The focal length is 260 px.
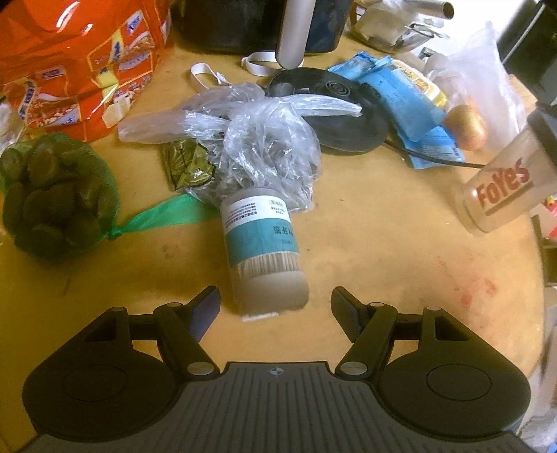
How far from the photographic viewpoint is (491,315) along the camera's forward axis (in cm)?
22.2

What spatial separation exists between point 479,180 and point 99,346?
350 millimetres

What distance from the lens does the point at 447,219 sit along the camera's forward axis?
0.851 feet

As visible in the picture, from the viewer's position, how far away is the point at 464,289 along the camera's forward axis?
22.7 centimetres

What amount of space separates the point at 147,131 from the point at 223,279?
13.6 centimetres

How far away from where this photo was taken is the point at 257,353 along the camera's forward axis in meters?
0.169

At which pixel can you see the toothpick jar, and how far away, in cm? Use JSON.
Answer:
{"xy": [261, 244], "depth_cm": 14.9}

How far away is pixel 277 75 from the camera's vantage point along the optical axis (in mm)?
269

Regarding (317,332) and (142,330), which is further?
(317,332)

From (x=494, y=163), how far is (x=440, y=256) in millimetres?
128

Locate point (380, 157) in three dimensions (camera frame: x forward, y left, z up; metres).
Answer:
(0.270, -0.119, 0.085)

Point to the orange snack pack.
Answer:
[70,62]

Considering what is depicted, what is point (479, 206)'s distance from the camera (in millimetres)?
233

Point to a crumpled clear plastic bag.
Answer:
(268, 146)

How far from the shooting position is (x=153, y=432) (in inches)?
1.42

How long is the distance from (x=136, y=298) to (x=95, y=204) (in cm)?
7.7

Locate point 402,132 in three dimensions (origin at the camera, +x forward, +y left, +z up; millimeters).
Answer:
(282, -159, 126)

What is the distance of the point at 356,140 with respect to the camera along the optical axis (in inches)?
9.74

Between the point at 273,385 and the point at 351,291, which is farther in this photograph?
the point at 351,291

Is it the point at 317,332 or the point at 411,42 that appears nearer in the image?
the point at 317,332
